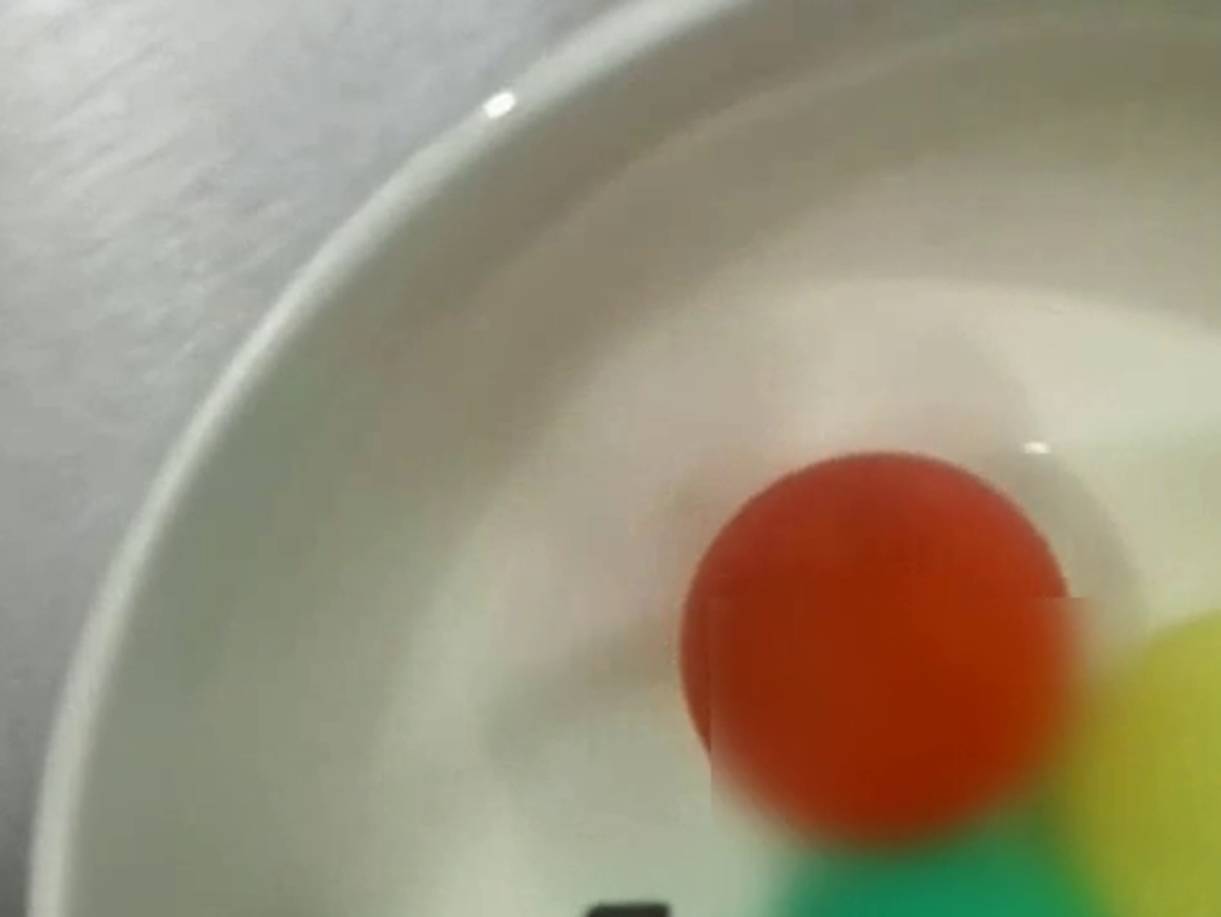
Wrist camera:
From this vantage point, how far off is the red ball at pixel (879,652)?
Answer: 19.2 cm.
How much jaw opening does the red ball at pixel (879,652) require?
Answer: 4.1 cm.
